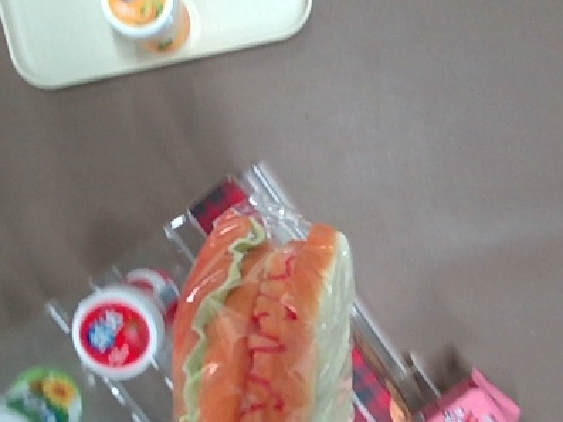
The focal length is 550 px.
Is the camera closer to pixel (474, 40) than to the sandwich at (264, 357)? Nope.
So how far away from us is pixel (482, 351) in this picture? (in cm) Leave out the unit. 51.2
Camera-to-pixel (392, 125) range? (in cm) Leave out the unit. 49.7
